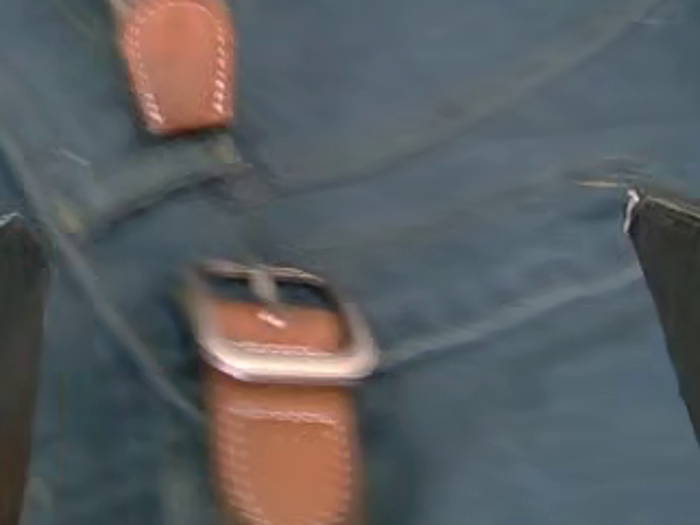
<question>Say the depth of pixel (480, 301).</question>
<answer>Approx. 23 centimetres.</answer>
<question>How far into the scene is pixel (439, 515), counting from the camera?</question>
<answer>Approx. 19 centimetres.</answer>
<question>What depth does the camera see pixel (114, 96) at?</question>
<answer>Approx. 24 centimetres.</answer>
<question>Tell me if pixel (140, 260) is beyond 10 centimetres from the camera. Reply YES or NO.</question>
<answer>YES.</answer>
